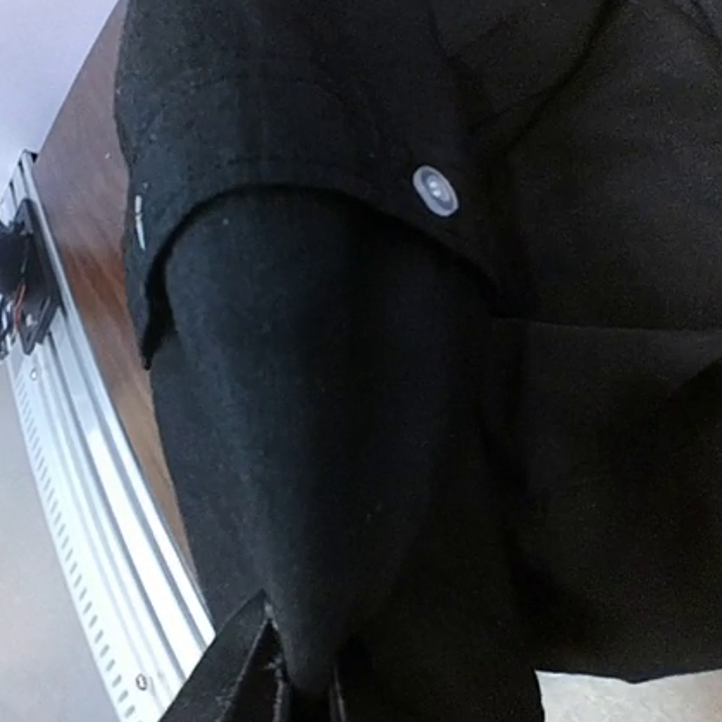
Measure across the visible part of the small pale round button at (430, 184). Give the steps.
True size ≈ 1.2 cm
Edges: (419, 168), (452, 214)
Size in pixels = √((452 - 419)² + (214 - 168)²) = 57 px
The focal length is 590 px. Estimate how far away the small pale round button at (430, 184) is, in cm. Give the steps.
Depth = focal length · true size / size in pixels = 590 · 1.2 / 57 = 12.4 cm
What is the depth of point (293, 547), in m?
0.078
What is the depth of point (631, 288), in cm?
14.9
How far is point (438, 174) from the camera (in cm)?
11.8
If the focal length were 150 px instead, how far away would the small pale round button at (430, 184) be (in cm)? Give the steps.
Depth = focal length · true size / size in pixels = 150 · 1.2 / 57 = 3.2 cm
